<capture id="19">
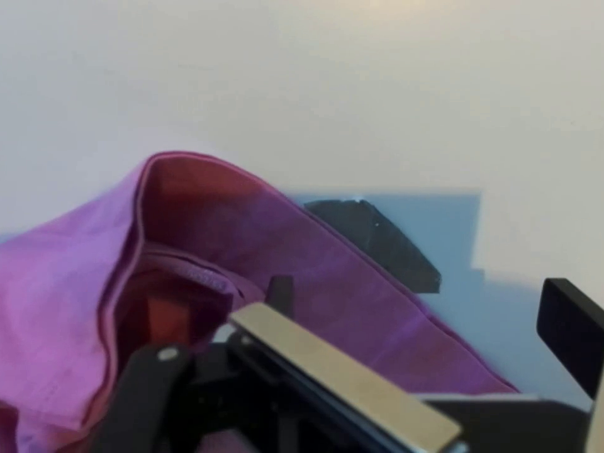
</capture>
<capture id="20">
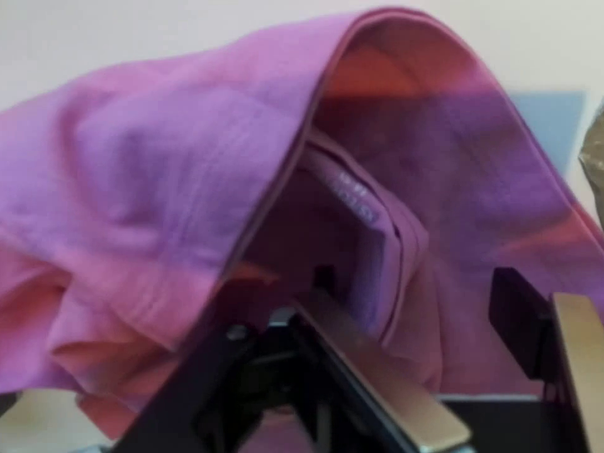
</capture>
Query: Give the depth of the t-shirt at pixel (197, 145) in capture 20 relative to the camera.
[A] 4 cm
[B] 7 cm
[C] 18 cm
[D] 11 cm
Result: [D]
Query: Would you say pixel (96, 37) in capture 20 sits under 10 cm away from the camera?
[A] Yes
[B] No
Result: [B]
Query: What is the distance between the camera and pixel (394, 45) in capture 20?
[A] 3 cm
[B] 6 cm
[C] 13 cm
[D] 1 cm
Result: [C]
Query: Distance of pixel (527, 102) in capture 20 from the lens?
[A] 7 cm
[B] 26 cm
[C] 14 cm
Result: [C]
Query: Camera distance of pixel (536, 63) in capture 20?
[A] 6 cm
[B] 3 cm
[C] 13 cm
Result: [C]
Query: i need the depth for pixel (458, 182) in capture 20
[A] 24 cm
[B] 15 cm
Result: [B]
